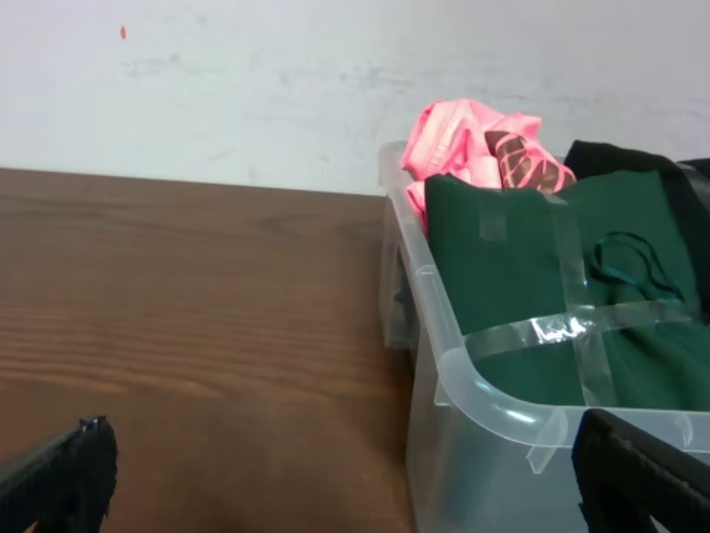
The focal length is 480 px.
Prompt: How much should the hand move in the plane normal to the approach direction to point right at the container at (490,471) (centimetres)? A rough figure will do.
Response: right by 6cm, down by 8cm

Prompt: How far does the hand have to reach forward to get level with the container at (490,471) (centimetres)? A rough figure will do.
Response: about 6cm

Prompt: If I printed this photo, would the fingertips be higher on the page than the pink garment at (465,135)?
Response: no

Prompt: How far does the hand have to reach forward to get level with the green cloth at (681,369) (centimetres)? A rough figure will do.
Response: about 9cm

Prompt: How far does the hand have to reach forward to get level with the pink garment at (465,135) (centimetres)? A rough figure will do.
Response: about 26cm

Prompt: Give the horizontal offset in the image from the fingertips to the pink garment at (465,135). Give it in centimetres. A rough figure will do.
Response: right by 9cm

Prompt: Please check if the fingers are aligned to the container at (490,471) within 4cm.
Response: no

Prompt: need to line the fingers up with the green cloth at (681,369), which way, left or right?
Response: right

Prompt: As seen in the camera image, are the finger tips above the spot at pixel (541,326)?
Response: no

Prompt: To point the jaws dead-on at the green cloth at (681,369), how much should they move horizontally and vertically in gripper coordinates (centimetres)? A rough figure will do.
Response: right by 14cm, down by 5cm

